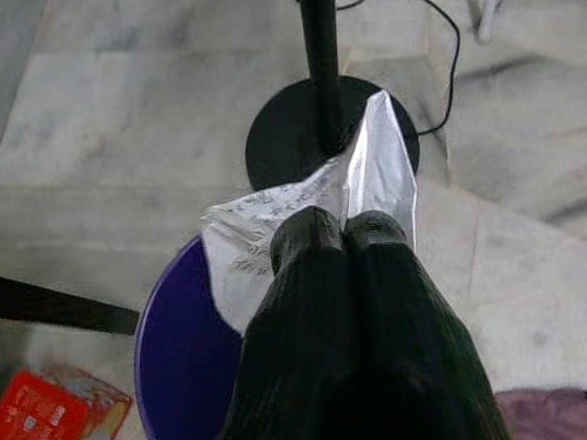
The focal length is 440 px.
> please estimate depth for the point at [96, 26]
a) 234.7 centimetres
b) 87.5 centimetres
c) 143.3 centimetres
b
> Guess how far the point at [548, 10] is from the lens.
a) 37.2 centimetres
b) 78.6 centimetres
b
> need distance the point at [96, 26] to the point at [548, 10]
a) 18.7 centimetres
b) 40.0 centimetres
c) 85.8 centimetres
c
